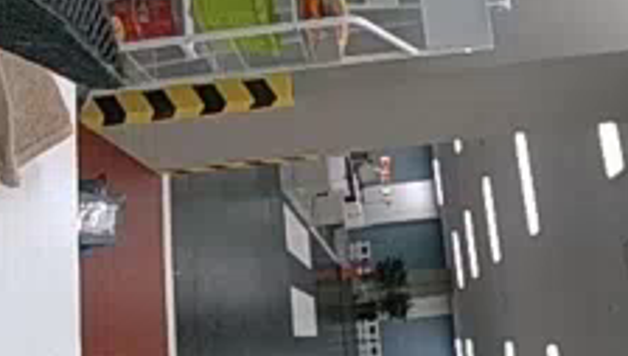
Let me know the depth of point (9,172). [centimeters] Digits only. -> 41.6
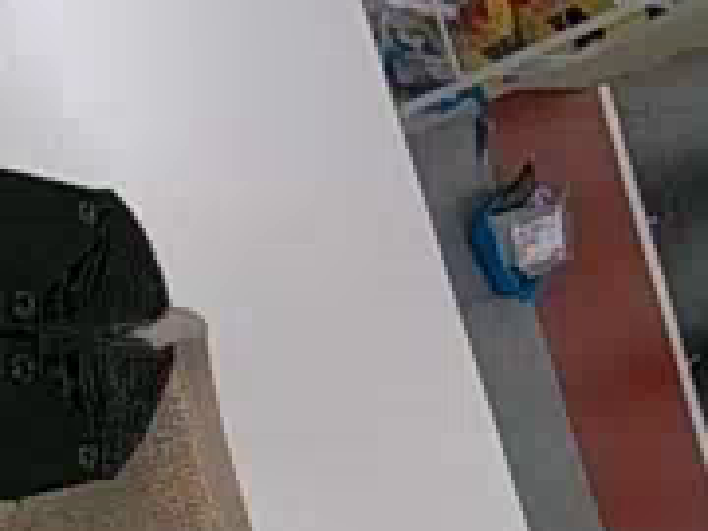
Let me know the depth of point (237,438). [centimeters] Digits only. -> 30.4
